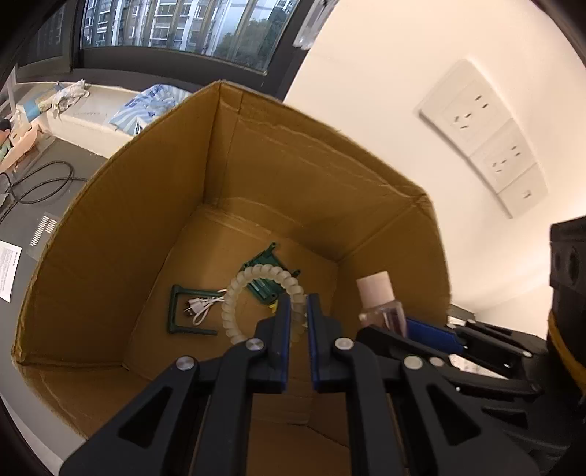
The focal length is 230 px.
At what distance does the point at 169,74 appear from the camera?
0.932 feet

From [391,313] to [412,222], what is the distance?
16.0 centimetres

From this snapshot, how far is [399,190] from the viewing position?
23.9 centimetres

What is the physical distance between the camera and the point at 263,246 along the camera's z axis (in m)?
0.341

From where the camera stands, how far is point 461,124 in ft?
0.532

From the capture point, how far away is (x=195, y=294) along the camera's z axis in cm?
26.0

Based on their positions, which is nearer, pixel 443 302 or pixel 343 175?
pixel 443 302

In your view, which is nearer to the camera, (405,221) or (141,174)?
(141,174)

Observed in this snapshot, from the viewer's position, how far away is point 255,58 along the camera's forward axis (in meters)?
0.286

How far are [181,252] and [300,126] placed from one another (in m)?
0.224

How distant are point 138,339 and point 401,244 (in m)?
0.341

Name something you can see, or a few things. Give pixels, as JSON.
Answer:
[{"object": "socket panel", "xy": [483, 147]}, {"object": "translucent ribbed ring", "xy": [234, 300]}]

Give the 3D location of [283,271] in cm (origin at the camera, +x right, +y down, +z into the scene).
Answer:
(-0.8, 1.7, 12.6)

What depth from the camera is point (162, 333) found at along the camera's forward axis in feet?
0.737

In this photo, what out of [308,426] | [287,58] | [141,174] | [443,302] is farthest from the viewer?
[287,58]

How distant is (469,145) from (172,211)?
348 millimetres

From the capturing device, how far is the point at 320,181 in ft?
0.869

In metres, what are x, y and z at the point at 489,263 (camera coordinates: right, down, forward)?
(0.395, 0.043, 0.335)
